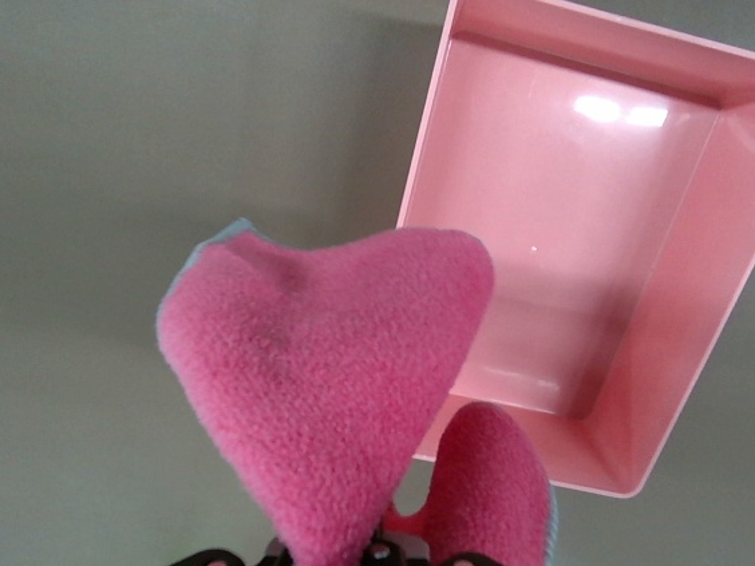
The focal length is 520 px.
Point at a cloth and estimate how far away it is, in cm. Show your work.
Location: (338, 348)
Edge pixels: (156, 316), (420, 440)
Apparent size = sqrt((420 - 156)^2 + (440 - 316)^2) = 292 px
Real size: about 8.1 cm
Depth = focal length * real size / apparent size = 520 * 8.1 / 292 = 14.4 cm
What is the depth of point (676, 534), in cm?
55.6
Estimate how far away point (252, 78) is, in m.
0.395
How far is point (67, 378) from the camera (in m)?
0.493
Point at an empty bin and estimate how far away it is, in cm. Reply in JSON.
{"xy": [746, 265], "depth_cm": 34.6}
